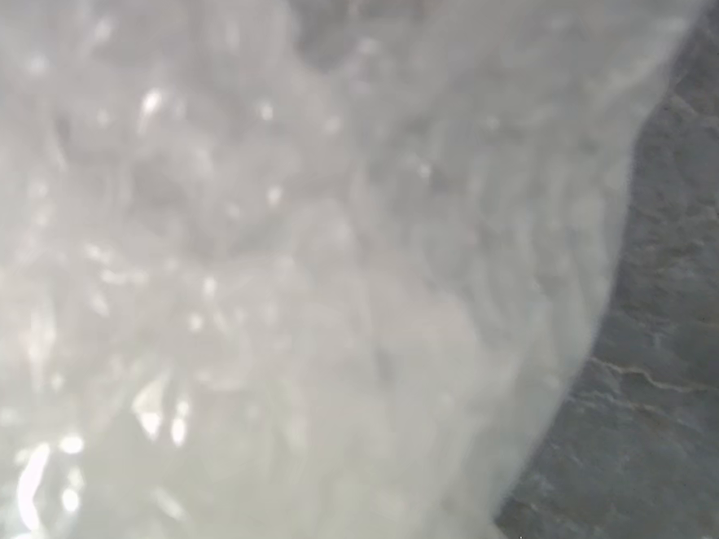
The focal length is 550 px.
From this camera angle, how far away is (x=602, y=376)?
0.149 metres

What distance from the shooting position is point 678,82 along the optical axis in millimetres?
147

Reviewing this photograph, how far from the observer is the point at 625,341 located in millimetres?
149

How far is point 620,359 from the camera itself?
0.149 metres

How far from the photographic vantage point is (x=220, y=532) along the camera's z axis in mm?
110

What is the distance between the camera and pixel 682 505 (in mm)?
151

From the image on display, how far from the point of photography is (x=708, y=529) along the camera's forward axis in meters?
0.151
